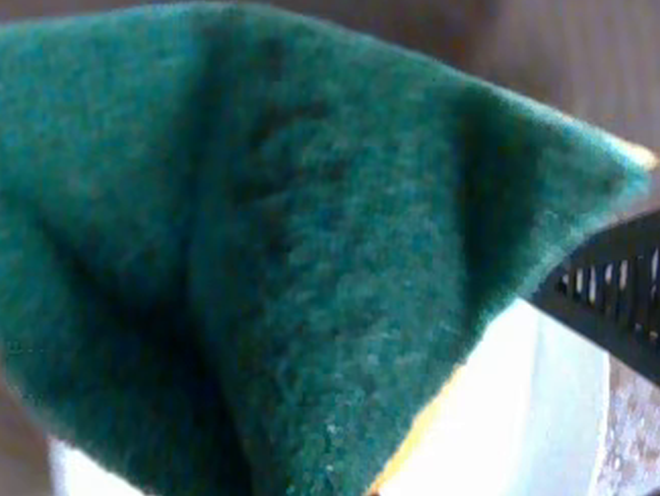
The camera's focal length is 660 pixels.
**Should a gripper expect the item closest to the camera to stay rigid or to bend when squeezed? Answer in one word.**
Bend

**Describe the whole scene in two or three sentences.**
A soft, folded green piece with a fuzzy surface and a yellow edge fills most of the view. Behind it is a bright white object with a curved outline, and a dark slotted part sticks in from the right. The background is brownish and blurry, with a speckled surface at the lower right.

**What distance is the point at pixel <516, 478> from the camera at? No need to be exact. Don't use digits.**
Twenty-four centimetres

